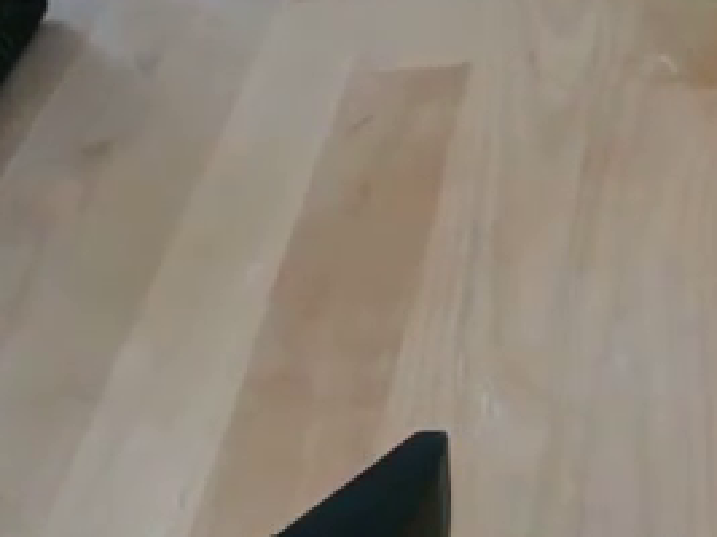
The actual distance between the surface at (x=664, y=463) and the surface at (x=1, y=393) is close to 212 millimetres.
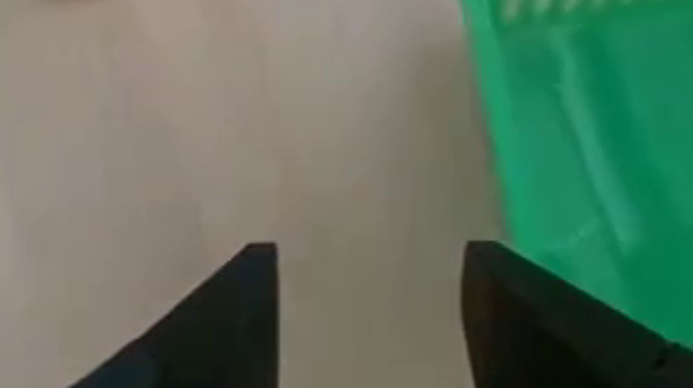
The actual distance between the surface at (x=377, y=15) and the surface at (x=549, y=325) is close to 133 millimetres.
